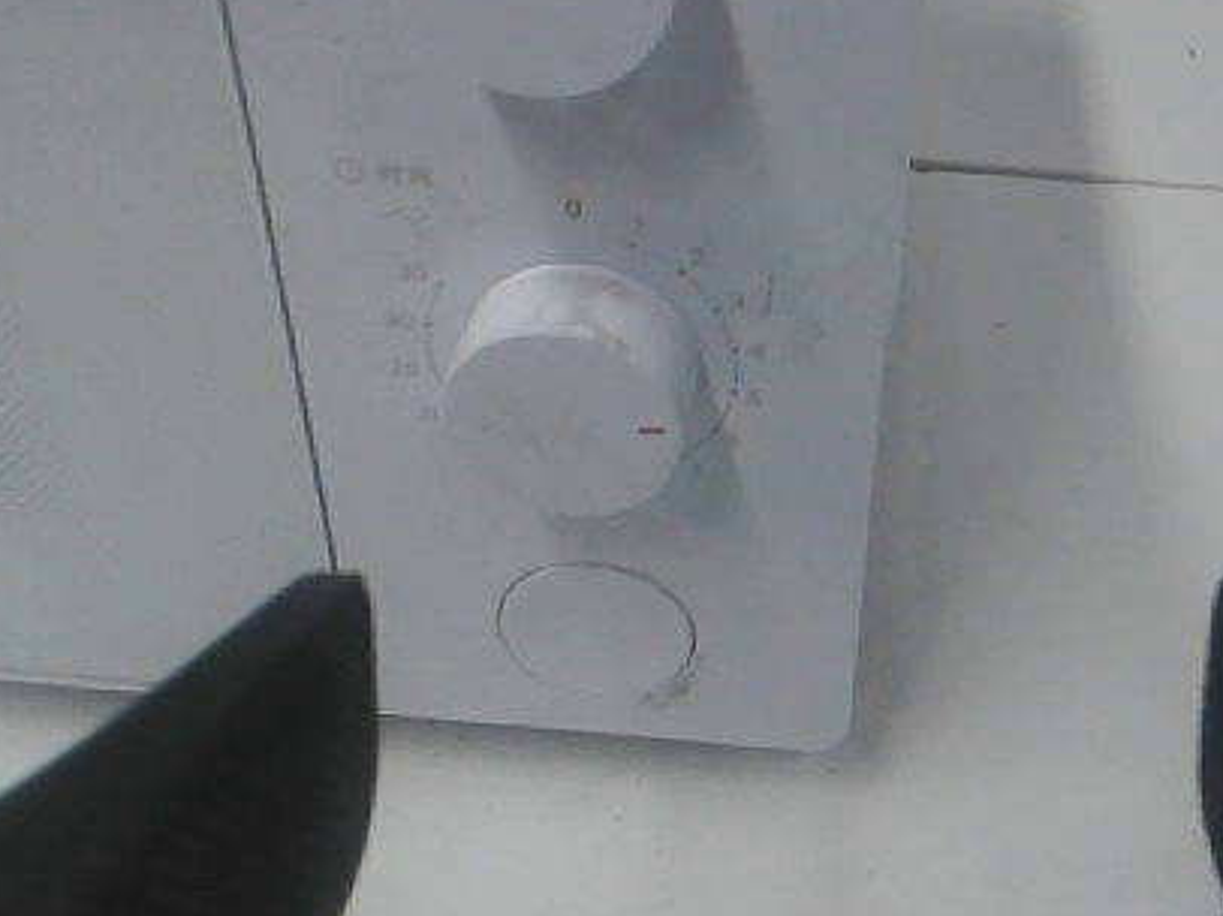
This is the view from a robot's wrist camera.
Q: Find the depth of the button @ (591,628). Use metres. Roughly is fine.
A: 0.27 m
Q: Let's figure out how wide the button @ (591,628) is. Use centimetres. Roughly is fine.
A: 4 cm
